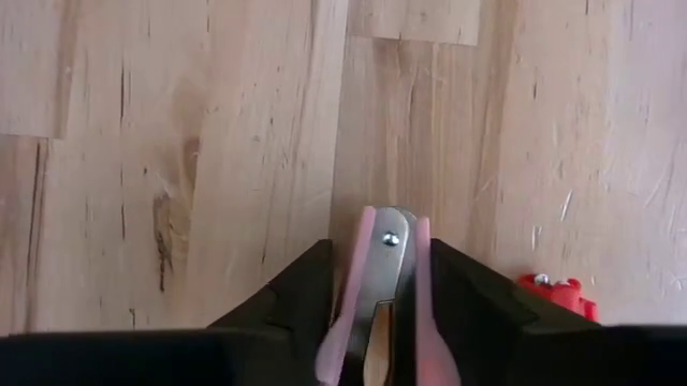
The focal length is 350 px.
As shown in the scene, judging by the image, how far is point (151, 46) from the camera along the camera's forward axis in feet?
0.341

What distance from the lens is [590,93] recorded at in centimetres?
11.1

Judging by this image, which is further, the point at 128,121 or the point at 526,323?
the point at 128,121

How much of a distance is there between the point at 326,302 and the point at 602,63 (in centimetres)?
11.5

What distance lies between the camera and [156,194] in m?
0.104

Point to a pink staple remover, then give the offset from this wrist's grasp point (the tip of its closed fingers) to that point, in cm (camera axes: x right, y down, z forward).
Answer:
(383, 281), offset (-0.2, 0.4, -2.0)

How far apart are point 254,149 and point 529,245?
9.1 cm

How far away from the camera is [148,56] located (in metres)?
0.104

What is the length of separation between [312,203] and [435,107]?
0.048m

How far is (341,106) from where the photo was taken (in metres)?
0.107

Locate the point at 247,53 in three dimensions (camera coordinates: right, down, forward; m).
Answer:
(-0.031, -0.043, 0.105)

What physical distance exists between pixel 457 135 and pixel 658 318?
0.089m

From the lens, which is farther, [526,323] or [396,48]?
[396,48]

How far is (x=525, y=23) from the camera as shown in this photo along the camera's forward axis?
110mm

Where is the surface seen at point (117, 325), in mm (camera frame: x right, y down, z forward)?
(-70, 40, 103)

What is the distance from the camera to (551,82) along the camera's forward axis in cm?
11.1

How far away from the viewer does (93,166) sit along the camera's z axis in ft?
0.338

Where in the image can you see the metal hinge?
[389, 238]
